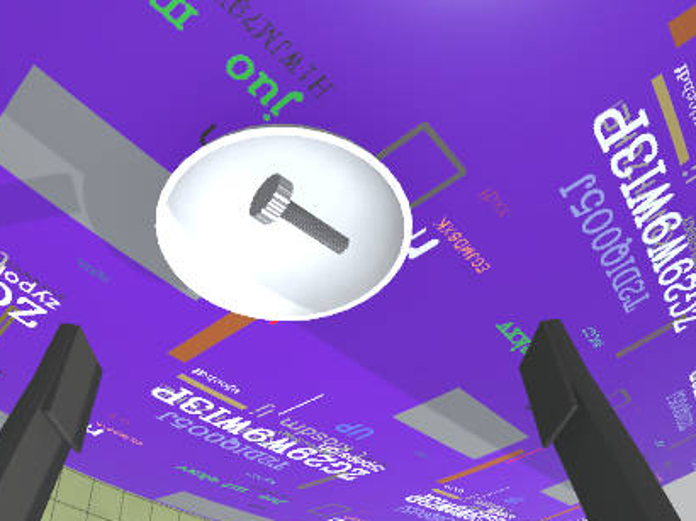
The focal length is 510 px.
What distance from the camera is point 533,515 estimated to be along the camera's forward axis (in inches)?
23.70

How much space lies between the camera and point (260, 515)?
508mm

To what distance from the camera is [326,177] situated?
199 mm

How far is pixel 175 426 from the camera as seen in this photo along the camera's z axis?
0.350 metres

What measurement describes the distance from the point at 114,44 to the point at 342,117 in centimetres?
8.8

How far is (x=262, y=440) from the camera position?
368mm

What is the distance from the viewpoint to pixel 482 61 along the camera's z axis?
0.562ft

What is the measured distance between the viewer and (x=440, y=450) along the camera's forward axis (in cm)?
40.2

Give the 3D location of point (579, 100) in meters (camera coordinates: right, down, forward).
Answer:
(0.094, -0.062, 0.184)

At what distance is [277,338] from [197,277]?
81 millimetres

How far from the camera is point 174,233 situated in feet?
0.635

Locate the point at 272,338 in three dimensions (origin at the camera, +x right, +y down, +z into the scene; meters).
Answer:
(-0.041, 0.043, 0.277)

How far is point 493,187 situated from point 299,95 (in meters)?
0.092
